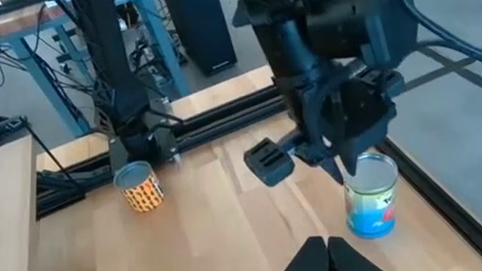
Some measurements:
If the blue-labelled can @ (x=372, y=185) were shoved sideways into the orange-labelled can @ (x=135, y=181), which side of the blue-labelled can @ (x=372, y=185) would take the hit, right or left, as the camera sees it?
left

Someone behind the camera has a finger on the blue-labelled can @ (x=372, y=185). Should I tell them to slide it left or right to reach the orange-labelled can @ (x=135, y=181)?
left

